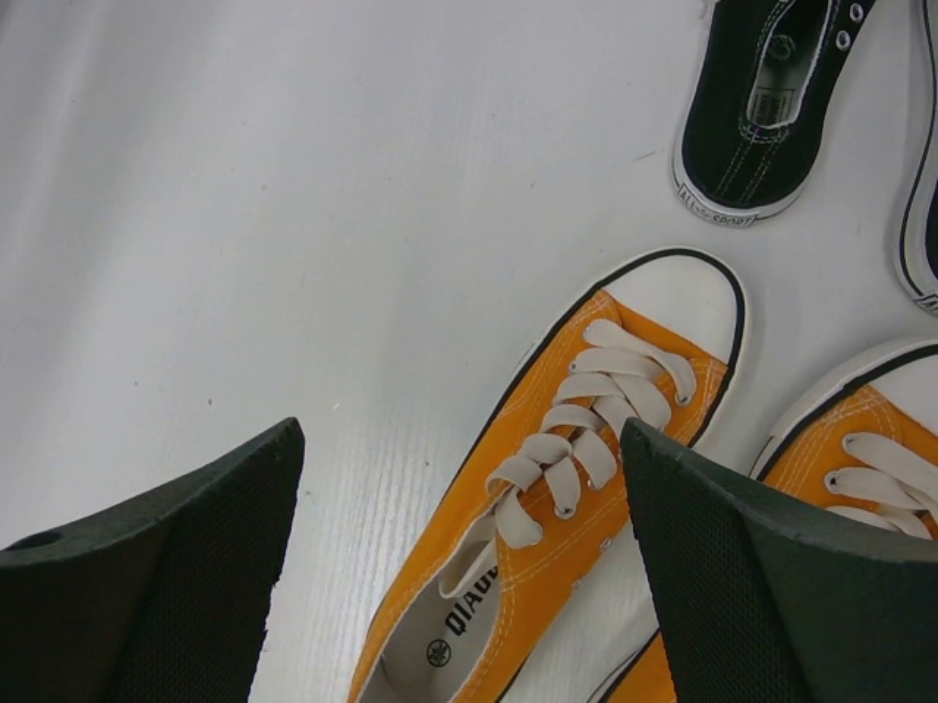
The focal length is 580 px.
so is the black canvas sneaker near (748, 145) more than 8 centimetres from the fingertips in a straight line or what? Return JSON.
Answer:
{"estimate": true}
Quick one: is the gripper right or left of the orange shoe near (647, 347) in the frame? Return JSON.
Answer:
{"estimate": "left"}
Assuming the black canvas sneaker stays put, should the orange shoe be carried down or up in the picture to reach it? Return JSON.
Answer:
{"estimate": "up"}
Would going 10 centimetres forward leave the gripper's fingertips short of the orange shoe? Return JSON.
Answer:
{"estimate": false}
